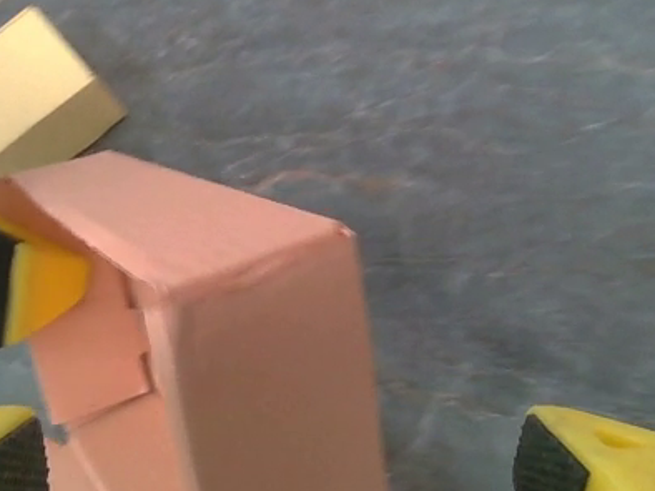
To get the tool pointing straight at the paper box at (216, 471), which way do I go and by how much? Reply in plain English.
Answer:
0.011 m left and 0.020 m down, roughly.
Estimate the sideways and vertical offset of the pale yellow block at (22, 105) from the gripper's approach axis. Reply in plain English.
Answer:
You'd move 0.176 m left and 0.068 m down.
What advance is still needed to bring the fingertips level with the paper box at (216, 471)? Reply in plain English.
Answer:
0.011 m along the approach axis.
